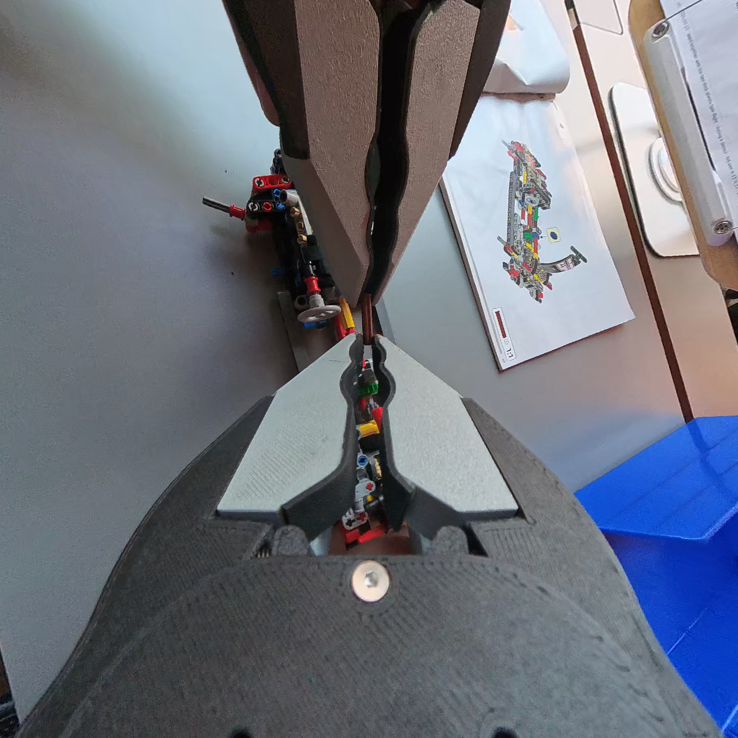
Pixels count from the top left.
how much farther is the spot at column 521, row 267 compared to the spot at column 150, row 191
Around 10.3 cm deeper.
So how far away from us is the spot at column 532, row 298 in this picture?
The depth is 28.5 cm.
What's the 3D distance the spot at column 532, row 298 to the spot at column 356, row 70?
roughly 25.2 cm
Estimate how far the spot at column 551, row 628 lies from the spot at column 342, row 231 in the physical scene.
Roughly 11.5 cm in a straight line.
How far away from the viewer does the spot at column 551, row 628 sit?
Somewhere near 4.5 cm.
